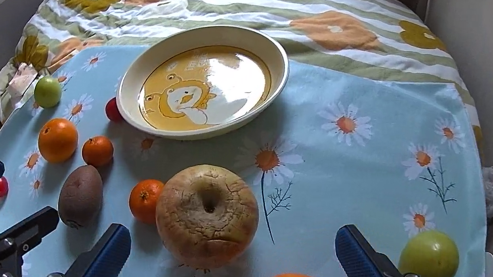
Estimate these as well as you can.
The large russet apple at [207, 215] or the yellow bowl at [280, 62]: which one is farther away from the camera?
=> the yellow bowl
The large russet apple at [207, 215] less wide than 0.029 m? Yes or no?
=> no
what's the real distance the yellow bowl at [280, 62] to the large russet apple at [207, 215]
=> approx. 19 cm
